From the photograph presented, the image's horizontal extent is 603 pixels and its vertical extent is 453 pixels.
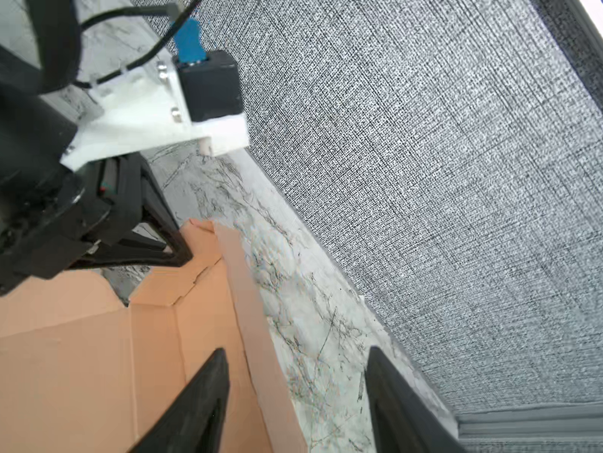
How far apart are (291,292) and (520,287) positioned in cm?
40.6

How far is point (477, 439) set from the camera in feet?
1.904

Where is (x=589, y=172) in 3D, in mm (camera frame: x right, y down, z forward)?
(402, -71, 355)

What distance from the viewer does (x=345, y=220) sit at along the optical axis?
535 mm

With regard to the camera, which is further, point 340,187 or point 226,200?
point 340,187

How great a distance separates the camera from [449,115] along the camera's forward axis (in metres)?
0.393

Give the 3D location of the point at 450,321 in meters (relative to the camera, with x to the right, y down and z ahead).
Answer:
(0.309, 0.183, 0.537)

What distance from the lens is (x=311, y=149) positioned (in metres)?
0.502

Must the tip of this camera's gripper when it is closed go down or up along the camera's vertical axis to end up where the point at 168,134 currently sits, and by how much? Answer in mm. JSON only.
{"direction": "up", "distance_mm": 93}

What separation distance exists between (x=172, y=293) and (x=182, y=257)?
1.94 inches

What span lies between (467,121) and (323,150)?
23.7 centimetres

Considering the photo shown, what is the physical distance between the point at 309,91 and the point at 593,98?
1.286ft

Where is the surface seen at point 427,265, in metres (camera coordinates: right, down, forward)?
(0.251, 0.071, 0.509)

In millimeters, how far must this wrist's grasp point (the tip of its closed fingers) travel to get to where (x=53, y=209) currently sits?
120

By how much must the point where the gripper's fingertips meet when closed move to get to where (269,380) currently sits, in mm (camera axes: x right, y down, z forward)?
(-17, 38, 57)

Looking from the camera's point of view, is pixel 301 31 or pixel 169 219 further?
pixel 301 31

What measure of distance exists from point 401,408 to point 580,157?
1.569ft

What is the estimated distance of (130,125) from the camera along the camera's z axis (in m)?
0.127

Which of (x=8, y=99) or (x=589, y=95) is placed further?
(x=589, y=95)

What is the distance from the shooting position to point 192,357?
22.2 centimetres

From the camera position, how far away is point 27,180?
113mm

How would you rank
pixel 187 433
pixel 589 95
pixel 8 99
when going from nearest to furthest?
1. pixel 187 433
2. pixel 8 99
3. pixel 589 95

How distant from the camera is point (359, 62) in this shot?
410mm

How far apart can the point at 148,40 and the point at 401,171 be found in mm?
522

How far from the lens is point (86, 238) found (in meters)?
0.124

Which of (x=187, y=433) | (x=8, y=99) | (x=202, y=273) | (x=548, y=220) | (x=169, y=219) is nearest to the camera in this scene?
(x=187, y=433)

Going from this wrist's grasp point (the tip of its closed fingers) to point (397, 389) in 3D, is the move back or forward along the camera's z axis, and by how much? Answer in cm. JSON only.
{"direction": "back", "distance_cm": 2.3}
